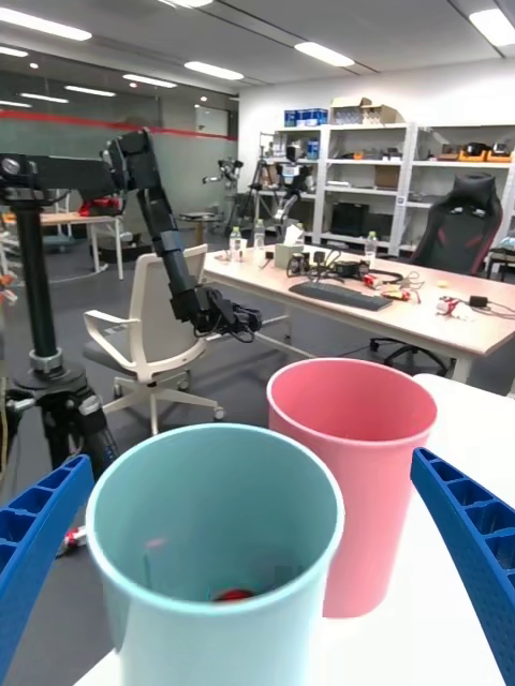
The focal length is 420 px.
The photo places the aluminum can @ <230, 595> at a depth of 1.3 ft.
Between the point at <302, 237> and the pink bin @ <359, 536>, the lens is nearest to the pink bin @ <359, 536>.
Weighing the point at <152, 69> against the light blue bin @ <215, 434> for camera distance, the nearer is the light blue bin @ <215, 434>.
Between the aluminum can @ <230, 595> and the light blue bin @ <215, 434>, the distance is 0.5 ft.
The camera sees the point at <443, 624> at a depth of 1.4 ft.
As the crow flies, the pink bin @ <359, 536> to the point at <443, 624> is 0.5 ft.
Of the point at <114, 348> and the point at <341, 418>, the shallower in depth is the point at <341, 418>.
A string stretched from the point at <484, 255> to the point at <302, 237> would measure 4.1 ft.
